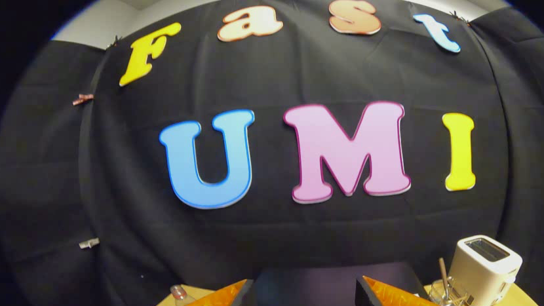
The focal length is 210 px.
please estimate depth for the point at column 205, row 149
Give it in cm. 63.3cm
How far does the point at column 397, row 221 lie from the point of view of this shot (cm)? 50.7cm
what's the real distance the point at column 301, row 214 to the point at column 205, row 149
Give it in cm. 36.4cm
does the point at column 328, row 119 sit further than 100cm away from the lens
Yes or no? no
what's the real distance the point at column 160, row 230 to the point at column 397, row 221
Give it in cm. 81.9cm
